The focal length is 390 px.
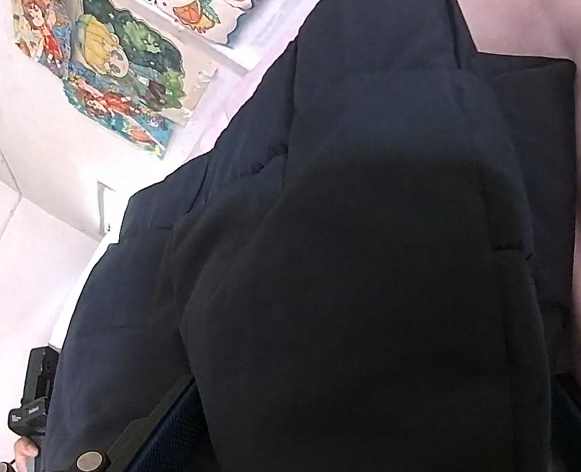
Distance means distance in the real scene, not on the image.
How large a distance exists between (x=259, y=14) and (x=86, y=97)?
0.660m

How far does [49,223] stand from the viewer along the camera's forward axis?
8.232ft

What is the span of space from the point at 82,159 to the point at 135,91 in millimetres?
684

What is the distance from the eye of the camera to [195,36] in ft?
2.043

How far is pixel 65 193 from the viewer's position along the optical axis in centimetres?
187.8

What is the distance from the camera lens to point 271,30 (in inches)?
21.99

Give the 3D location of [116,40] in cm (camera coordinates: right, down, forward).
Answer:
(-38.9, -41.0, 69.1)

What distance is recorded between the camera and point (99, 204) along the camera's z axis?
1.782 meters

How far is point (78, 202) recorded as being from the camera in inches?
76.16

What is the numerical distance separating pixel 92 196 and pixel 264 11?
1518mm

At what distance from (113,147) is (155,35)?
0.606m

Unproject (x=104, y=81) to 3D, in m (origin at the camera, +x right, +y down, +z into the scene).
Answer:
(-0.478, -0.381, 0.835)

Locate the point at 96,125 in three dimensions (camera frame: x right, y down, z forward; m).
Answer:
(-0.617, -0.343, 1.072)

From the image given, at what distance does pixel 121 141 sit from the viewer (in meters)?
1.108

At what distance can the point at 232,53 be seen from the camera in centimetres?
63.1

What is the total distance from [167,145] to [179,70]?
0.329m

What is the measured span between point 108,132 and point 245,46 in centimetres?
68.2

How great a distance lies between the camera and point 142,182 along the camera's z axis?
134.0 centimetres
